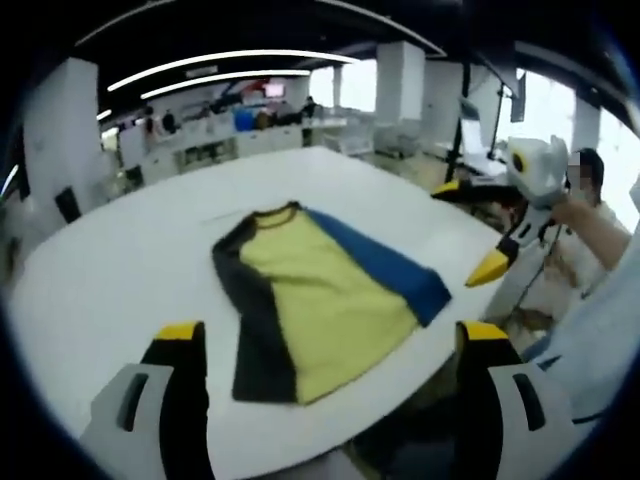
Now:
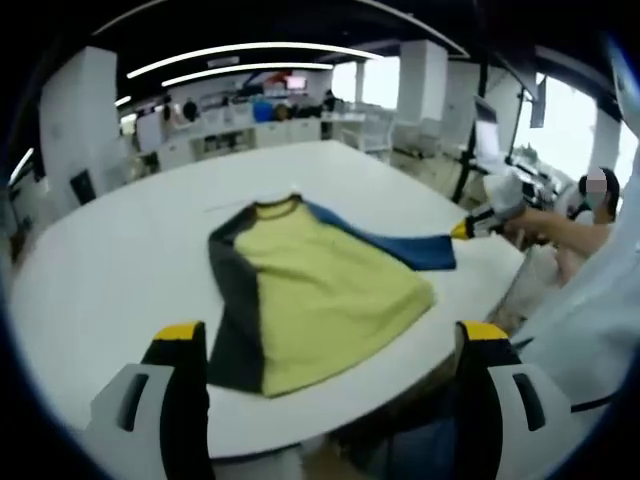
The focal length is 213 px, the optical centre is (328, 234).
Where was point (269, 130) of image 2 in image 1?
[250, 139]
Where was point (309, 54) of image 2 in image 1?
[286, 61]
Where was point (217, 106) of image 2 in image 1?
[196, 117]
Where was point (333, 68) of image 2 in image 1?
[310, 74]
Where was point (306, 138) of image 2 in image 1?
[288, 145]
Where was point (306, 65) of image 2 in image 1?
[284, 72]
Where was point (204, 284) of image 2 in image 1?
[213, 299]
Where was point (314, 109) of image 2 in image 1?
[294, 116]
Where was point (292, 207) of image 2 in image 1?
[291, 215]
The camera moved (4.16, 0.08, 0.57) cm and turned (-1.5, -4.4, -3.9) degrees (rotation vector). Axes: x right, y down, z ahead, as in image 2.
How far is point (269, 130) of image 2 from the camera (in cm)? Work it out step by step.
Match in image 1: (250, 139)
Lens distortion: too large to triangulate
Estimated depth ≈ 213.7 cm
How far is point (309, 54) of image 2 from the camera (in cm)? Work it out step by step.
Match in image 1: (286, 61)
Lens distortion: too large to triangulate
Estimated depth ≈ 488.0 cm
